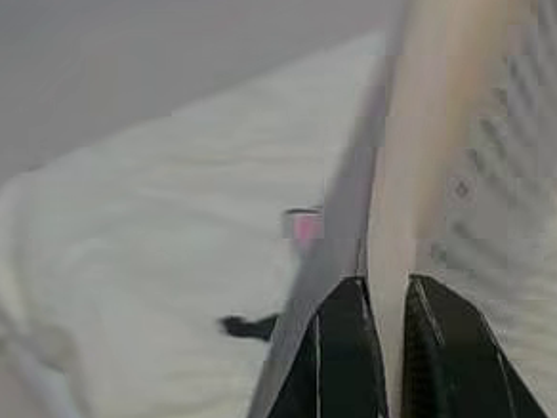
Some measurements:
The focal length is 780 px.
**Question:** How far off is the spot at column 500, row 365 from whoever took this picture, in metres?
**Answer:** 0.082 metres

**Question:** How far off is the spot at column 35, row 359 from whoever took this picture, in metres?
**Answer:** 0.419 metres

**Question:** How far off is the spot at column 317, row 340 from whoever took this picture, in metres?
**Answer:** 0.087 metres

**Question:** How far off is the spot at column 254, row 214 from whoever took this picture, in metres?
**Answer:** 0.467 metres

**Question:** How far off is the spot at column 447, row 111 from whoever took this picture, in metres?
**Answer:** 0.113 metres

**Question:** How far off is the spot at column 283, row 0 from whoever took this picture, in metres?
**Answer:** 0.809 metres

